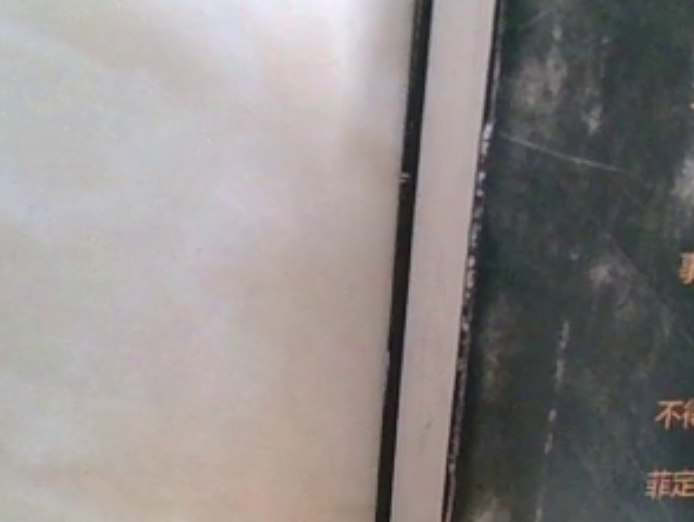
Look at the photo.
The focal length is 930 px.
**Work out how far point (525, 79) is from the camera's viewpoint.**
7.7 centimetres

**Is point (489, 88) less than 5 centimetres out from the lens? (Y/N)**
N

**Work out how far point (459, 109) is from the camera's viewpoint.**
8.2 centimetres

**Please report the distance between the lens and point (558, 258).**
8.1 centimetres

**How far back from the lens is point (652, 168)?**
8.2 centimetres

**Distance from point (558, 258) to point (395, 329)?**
1.9 centimetres

